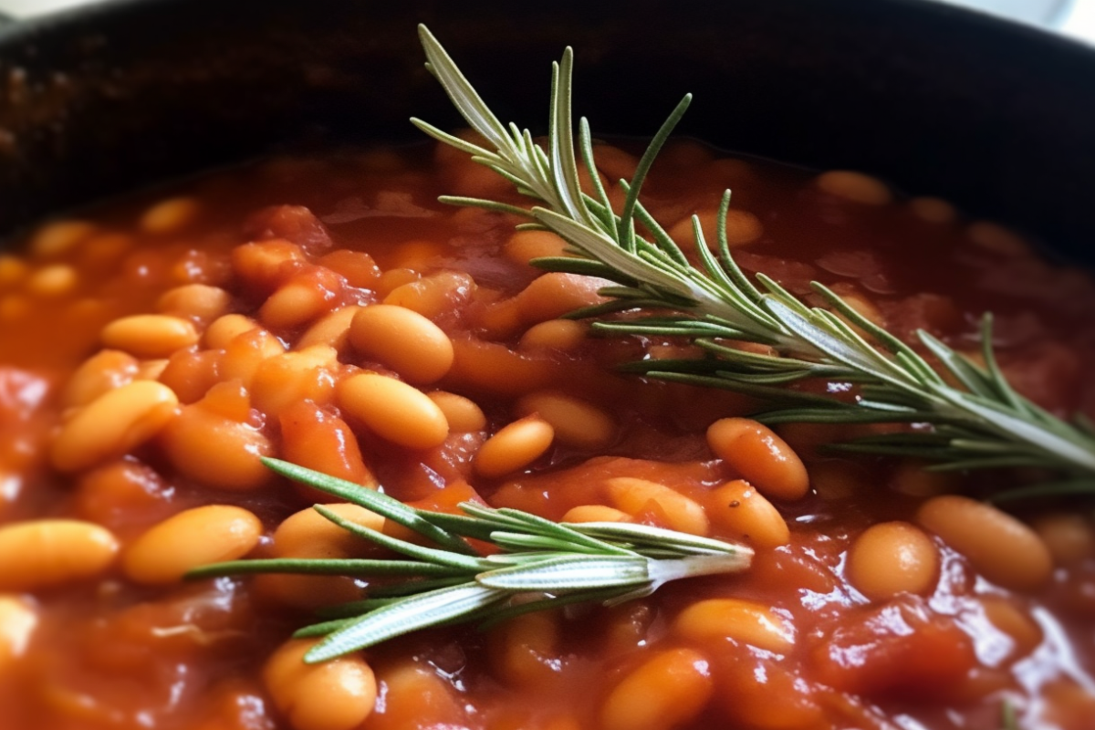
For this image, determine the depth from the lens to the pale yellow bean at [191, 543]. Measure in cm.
14.6 cm.
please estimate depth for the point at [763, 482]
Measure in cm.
15.4 cm.
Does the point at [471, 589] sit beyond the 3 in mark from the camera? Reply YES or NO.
YES.
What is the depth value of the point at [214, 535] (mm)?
147 mm.
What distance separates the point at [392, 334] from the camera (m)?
0.165 m.
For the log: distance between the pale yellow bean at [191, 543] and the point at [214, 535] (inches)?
0.1 in.
